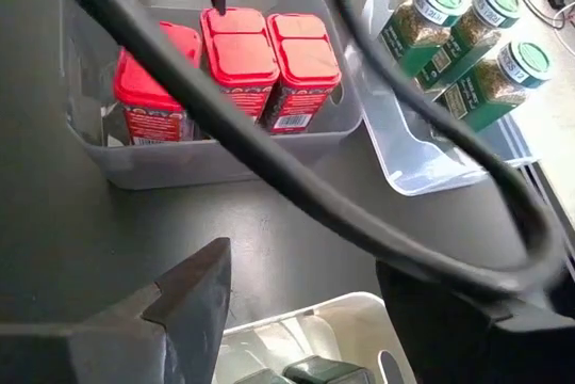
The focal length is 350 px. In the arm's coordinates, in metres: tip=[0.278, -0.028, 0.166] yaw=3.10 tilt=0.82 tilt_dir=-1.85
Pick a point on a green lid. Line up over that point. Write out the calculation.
Green lid: pixel (522, 58)
Spot straight below the gripper: (231, 312)
Error right in the picture ≈ 0.214 m
Error up in the picture ≈ 0.195 m
Picture right, in the arm's axes = (cos(yaw), sin(yaw)) = (cos(3.10), sin(3.10)) = (-0.999, 0.042)
Picture up, in the arm's axes = (-sin(yaw), cos(yaw)) = (-0.042, -0.999)
Move = error right * picture right + error up * picture up = 0.214 * (-0.999, 0.042) + 0.195 * (-0.042, -0.999) = (-0.222, -0.186) m
Goal = tip + move = (0.278, -0.028) + (-0.222, -0.186) = (0.056, -0.214) m
Length of the move = sqrt((-0.222)^2 + (-0.186)^2) = 0.290 m
Already lined up (within 0.02 m)? 0.290 >= 0.02, so no
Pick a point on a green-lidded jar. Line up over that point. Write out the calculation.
Green-lidded jar: pixel (415, 32)
Spot straight below the gripper: (231, 312)
Error right in the picture ≈ 0.136 m
Error up in the picture ≈ 0.229 m
Picture right, in the arm's axes = (cos(yaw), sin(yaw)) = (cos(3.10), sin(3.10)) = (-0.999, 0.042)
Picture up, in the arm's axes = (-sin(yaw), cos(yaw)) = (-0.042, -0.999)
Move = error right * picture right + error up * picture up = 0.136 * (-0.999, 0.042) + 0.229 * (-0.042, -0.999) = (-0.145, -0.223) m
Goal = tip + move = (0.278, -0.028) + (-0.145, -0.223) = (0.133, -0.251) m
Length of the move = sqrt((-0.145)^2 + (-0.223)^2) = 0.266 m
Already lined up (within 0.02 m)? 0.266 >= 0.02, so no
